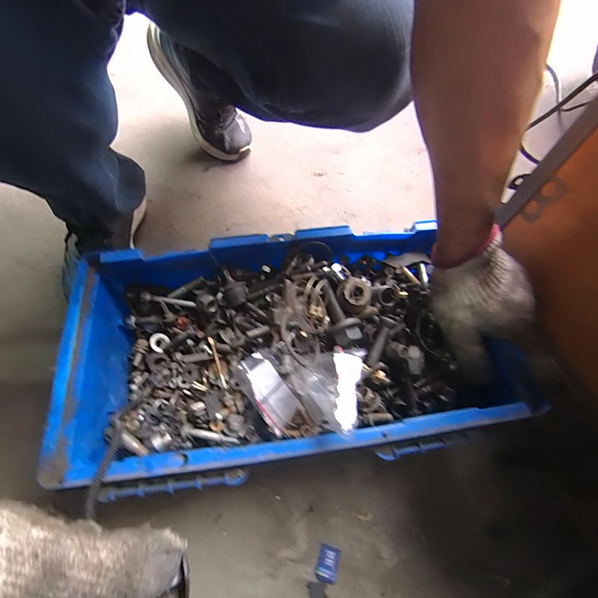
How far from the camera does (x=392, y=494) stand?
0.38m

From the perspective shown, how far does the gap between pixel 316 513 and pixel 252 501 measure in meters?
0.08

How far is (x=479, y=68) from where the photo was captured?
19.2 cm

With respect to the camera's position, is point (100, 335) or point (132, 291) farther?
point (132, 291)

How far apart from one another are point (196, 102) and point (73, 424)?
555mm

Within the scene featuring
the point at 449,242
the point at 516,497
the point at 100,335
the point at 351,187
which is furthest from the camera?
the point at 351,187

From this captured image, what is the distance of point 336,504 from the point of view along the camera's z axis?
0.37 meters

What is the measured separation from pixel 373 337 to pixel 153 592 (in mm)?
260

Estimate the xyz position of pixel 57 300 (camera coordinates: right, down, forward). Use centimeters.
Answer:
(-38.2, 0.2, 47.7)

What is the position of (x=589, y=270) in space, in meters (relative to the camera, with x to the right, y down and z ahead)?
(0.271, -0.026, 0.281)

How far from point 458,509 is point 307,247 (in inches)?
14.83

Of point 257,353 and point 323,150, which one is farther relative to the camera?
point 323,150

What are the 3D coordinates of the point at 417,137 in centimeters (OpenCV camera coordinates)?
(25.7, -35.0, 65.6)

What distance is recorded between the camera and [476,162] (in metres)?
0.23

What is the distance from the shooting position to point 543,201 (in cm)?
29.8

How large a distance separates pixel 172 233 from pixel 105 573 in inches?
19.47

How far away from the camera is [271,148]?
62.9cm

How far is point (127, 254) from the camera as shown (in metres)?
0.33

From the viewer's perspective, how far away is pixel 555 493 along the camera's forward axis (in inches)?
13.76

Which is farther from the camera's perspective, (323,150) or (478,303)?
(323,150)

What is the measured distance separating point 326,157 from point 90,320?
1.717 ft

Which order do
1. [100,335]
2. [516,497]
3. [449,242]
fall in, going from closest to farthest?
[449,242], [100,335], [516,497]

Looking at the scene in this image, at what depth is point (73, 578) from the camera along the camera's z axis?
0.391ft
